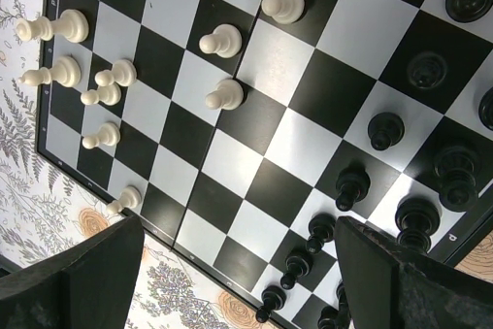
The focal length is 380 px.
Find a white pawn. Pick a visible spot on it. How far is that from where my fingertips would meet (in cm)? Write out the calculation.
Where the fingertips would meet: pixel (236, 226), depth: about 14.9 cm
White pawn: pixel (222, 42), depth: about 18.1 cm
Ahead = object depth - fingertip depth = 18.1 - 14.9 = 3.2 cm
Right of the fingertips: about -0.7 cm
Down from the fingertips: about -8.3 cm
Distance = sqrt(ahead^2 + right^2 + down^2) = sqrt(3.2^2 + (-0.7)^2 + (-8.3)^2) = 8.9 cm
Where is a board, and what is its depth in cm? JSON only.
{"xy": [233, 182], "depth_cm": 22.5}
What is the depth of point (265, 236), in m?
0.23
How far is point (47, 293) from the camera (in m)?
0.08
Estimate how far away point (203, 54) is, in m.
0.20
